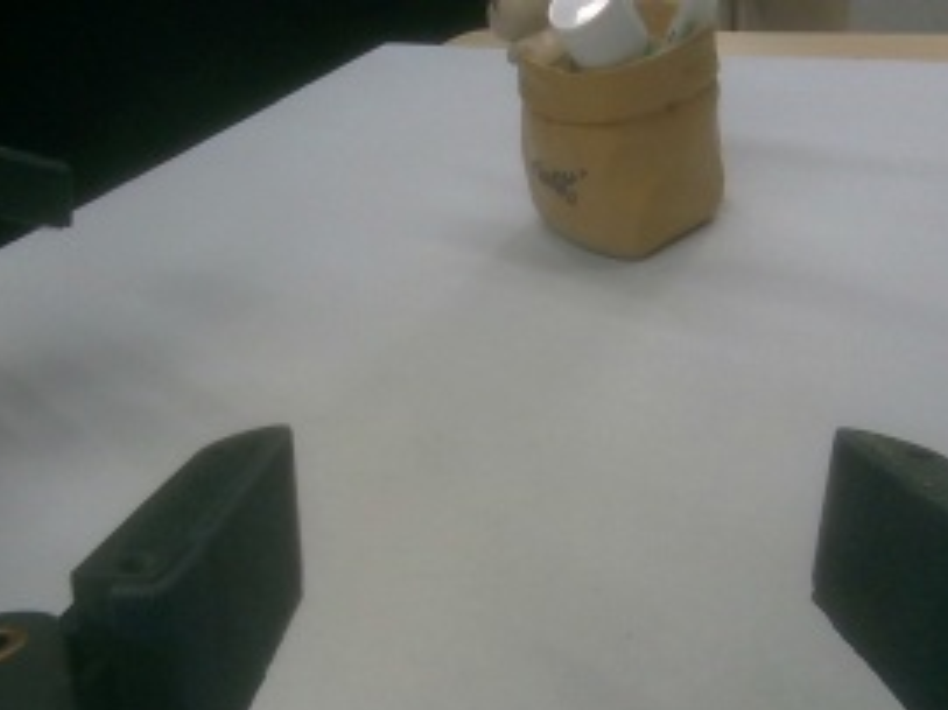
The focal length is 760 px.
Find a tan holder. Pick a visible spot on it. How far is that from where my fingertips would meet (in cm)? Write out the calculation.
Where the fingertips would meet: at (548, 478), depth ≈ 11.2 cm
Tan holder: at (620, 131), depth ≈ 26.9 cm
Forward = object depth − fingertip depth = 26.9 − 11.2 = 15.7 cm
Right of the fingertips ≈ 3.9 cm
Down from the fingertips ≈ -11.2 cm
Distance = √(forward² + right² + down²) = √(15.7² + 3.9² + (-11.2)²) = 19.7 cm
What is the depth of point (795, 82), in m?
0.40
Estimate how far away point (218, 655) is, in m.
0.07
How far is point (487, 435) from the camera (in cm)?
24.9
